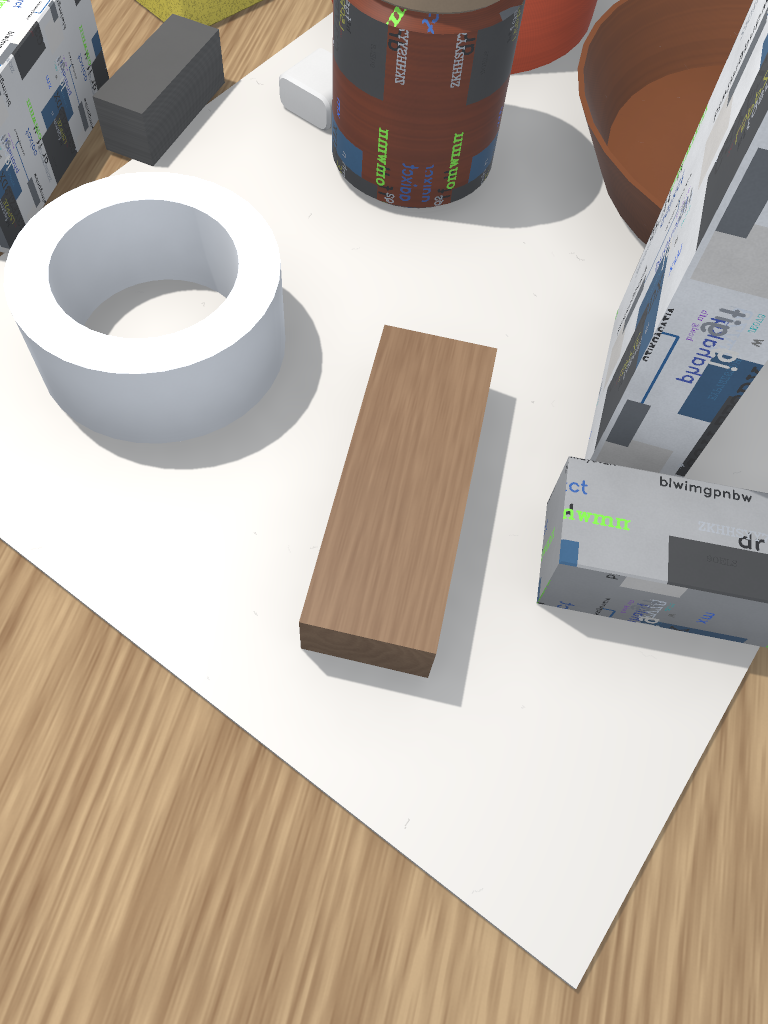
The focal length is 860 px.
### Along its longest axis, how long is the block near (x=160, y=89), in inches? Tell me briefly.
Somewhere around 3.4 inches.

### Ignore everything else; how wide is the roll of tape, in inches? Tell me briefly.
The roll of tape: about 4.1 inches.

### In this picture, how far from the camera is the block near (x=160, y=89), in inches? Tell me briefly.
It's roughly 16.9 inches from the lens.

